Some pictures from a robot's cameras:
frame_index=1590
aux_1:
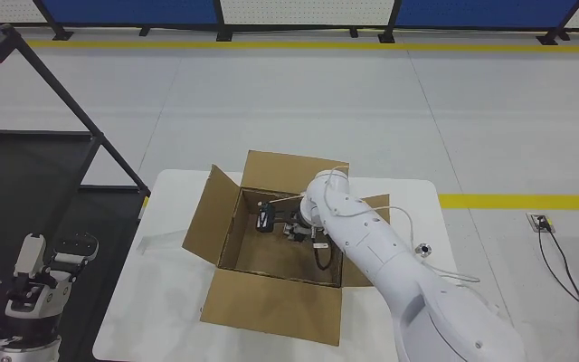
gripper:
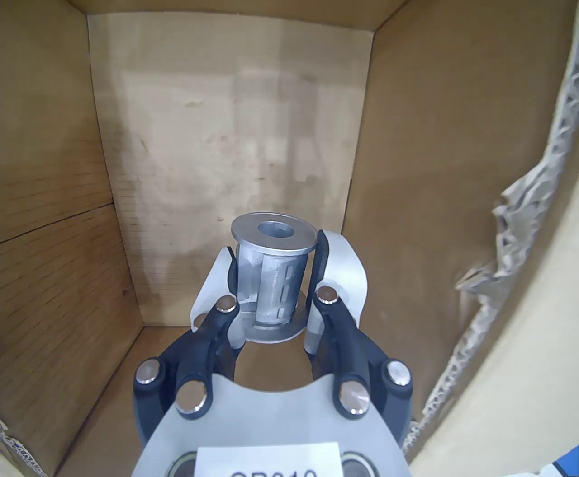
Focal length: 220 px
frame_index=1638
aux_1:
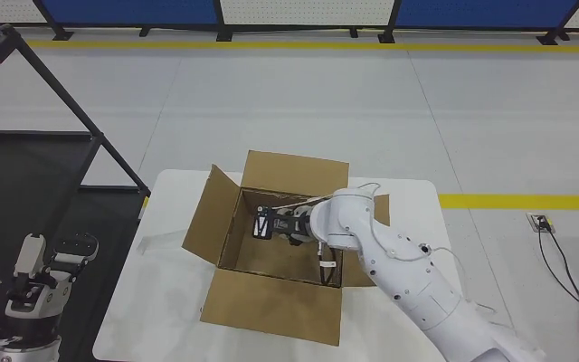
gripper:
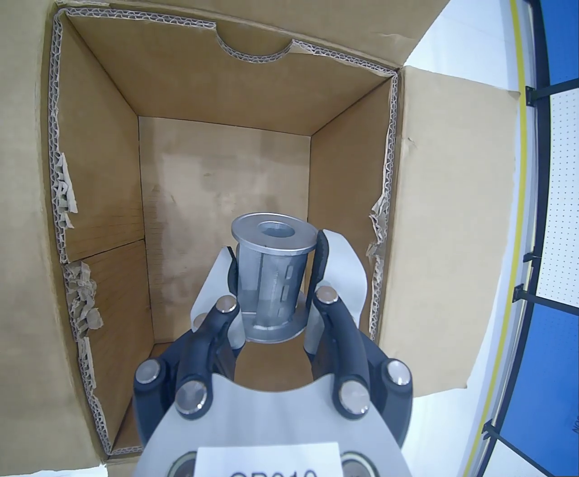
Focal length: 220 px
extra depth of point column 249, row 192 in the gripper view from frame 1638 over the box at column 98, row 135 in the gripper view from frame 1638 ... 0.136 metres
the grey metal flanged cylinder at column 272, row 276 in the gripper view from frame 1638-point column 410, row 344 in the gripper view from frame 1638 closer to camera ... the grey metal flanged cylinder at column 272, row 276 in the gripper view from frame 1638
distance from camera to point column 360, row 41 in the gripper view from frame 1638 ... 0.148 metres
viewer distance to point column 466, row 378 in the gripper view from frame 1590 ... 0.098 metres
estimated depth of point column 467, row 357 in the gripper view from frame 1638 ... 0.218 metres
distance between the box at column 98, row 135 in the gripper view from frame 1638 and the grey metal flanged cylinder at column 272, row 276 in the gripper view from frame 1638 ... 0.176 metres
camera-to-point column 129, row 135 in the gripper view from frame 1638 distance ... 0.220 metres
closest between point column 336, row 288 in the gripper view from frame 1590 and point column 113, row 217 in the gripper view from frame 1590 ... point column 336, row 288 in the gripper view from frame 1590
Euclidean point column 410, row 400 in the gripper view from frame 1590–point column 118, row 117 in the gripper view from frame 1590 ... 0.246 metres
